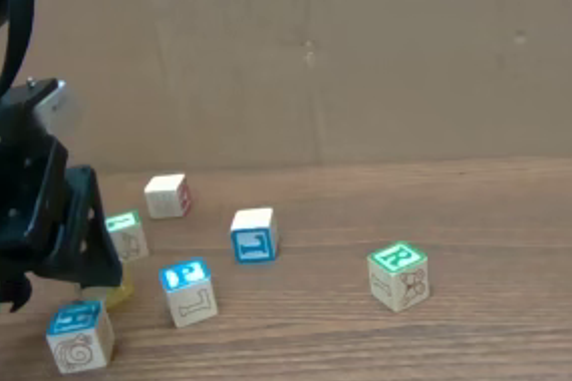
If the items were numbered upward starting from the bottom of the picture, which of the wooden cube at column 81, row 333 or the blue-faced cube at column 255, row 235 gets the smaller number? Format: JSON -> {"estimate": "the wooden cube"}
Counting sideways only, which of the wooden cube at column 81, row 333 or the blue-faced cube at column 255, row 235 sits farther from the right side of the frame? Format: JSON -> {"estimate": "the wooden cube"}
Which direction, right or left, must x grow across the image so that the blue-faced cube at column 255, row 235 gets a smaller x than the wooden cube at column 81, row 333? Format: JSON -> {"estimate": "left"}
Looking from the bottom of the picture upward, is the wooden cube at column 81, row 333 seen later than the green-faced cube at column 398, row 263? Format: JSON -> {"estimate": "no"}
